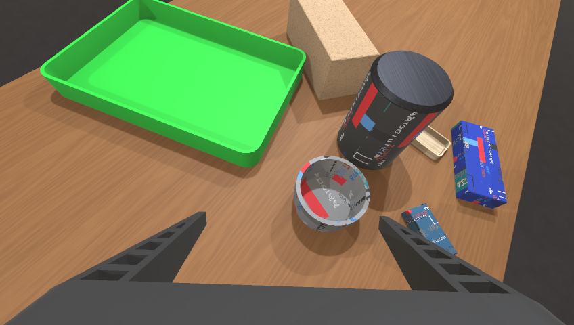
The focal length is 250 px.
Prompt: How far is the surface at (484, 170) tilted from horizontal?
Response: 0 degrees

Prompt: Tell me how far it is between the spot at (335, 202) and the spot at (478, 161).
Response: 18 cm

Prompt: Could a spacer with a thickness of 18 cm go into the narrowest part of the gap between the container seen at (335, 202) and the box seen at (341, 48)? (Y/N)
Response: N

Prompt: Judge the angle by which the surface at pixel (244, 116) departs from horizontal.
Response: 0 degrees

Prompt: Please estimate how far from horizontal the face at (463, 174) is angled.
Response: 89 degrees

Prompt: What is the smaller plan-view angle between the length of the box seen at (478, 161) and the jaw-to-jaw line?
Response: 76 degrees

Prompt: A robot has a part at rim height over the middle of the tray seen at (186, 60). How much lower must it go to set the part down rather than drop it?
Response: 3 cm

